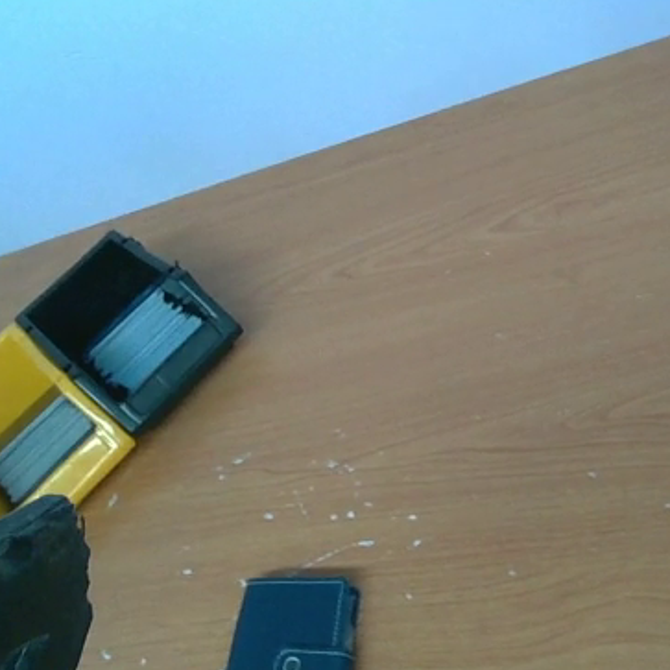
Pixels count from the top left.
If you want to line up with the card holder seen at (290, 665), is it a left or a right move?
Left
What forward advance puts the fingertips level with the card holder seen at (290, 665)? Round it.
19 centimeters
